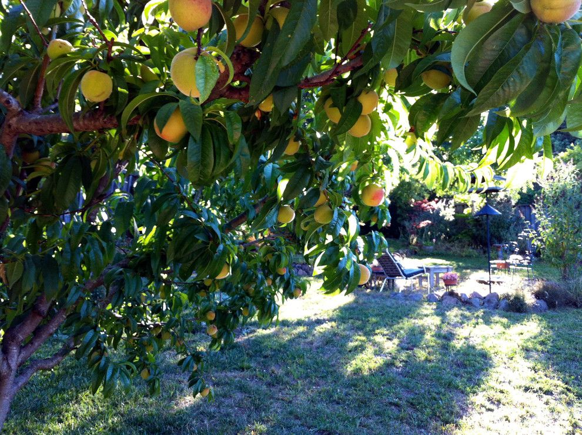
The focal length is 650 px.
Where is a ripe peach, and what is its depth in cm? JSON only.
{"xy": [185, 72], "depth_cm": 86.9}
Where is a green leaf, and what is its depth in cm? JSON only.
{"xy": [538, 79], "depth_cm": 82.9}
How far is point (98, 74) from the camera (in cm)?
89.1
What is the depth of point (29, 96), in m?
0.959
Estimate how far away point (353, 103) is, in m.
0.903
